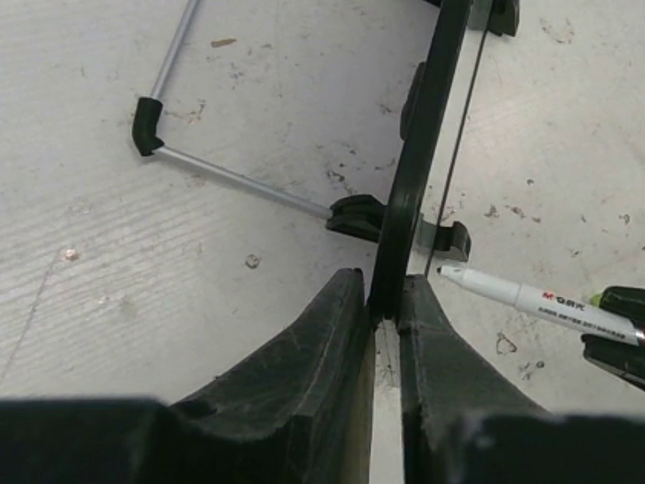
How far apart are the spot at (x=34, y=264) and the spot at (x=0, y=19) in real space, point to point? Give it in cm. Format: JSON
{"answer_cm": 10.8}
How far apart are the spot at (x=550, y=22) and the spot at (x=561, y=91) in real space, point to point? Give it in cm. Format: JSON
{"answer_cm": 4.5}
How far apart are the spot at (x=638, y=374) and the spot at (x=366, y=66) in real space, point to point? Give it in cm. Format: JSON
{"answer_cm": 21.4}
